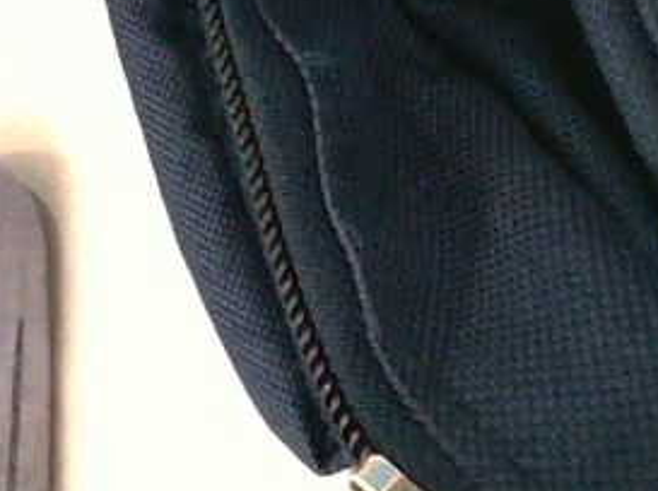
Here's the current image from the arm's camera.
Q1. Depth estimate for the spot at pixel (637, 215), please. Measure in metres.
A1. ~0.088 m

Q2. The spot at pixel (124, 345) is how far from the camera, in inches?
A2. ~9.9 in

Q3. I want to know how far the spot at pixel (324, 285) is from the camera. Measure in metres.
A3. ~0.088 m

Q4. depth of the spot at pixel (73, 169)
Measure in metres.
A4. ~0.257 m

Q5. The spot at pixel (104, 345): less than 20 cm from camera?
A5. no

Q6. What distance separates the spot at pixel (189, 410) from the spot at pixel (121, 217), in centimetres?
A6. ~5.3 cm

